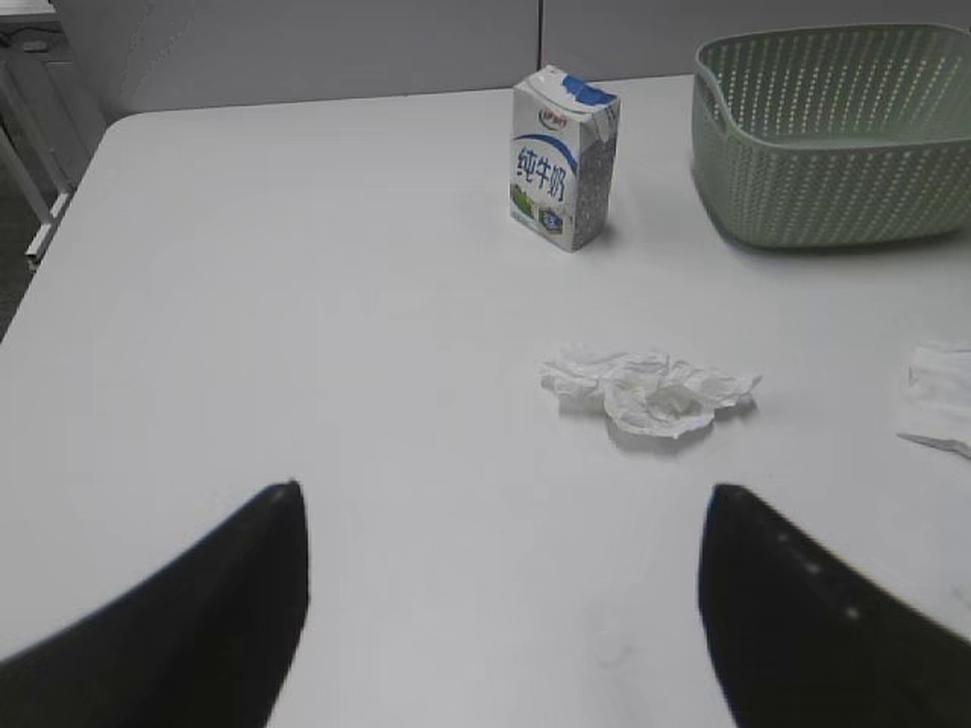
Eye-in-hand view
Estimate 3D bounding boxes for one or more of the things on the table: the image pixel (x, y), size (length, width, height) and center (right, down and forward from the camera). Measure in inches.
- crumpled white tissue: [653, 393]; [4.6, 2.2, 1.0]; [3.5, 0.7, 16.9] in

